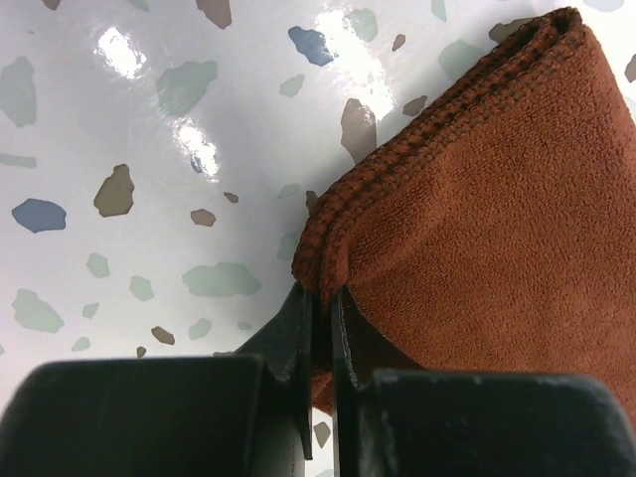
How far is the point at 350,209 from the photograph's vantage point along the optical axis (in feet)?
0.417

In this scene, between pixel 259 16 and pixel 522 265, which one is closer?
pixel 259 16

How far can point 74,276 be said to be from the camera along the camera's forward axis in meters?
0.137

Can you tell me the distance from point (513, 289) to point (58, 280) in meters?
0.172

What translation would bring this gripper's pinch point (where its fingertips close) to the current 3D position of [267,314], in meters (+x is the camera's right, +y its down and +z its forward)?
(-0.022, 0.010, 0.006)

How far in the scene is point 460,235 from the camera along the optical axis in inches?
5.57

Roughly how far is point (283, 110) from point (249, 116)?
0.011 meters

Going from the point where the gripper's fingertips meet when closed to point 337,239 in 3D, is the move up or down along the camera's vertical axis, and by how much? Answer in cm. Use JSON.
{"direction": "up", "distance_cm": 1.9}

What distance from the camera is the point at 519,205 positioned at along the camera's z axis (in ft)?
0.458

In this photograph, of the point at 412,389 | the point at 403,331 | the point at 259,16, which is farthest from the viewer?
the point at 403,331

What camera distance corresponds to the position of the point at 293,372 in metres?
0.067

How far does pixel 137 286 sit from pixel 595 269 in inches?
7.04

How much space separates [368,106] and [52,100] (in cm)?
9.4

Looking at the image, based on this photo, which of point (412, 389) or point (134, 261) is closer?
point (412, 389)

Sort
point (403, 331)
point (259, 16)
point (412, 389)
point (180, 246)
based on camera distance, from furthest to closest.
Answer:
point (403, 331) → point (180, 246) → point (259, 16) → point (412, 389)

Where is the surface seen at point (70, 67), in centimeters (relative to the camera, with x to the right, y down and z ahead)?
(-7.2, -5.0, 10.9)

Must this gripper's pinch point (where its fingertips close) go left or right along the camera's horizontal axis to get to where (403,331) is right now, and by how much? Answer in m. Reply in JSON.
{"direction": "right", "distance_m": 0.033}

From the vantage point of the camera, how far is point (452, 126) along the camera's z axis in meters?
0.122

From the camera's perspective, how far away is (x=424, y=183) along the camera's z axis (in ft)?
0.419

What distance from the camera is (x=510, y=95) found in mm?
119

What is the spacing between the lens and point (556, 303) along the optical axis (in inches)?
6.36

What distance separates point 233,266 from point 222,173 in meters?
0.035

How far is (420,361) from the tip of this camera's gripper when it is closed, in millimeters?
57

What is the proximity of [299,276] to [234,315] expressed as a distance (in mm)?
40

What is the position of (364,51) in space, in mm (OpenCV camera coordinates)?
(12, -58, 118)

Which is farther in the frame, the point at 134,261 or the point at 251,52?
the point at 134,261

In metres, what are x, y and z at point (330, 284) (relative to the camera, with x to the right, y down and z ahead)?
(0.001, 0.013, 0.126)
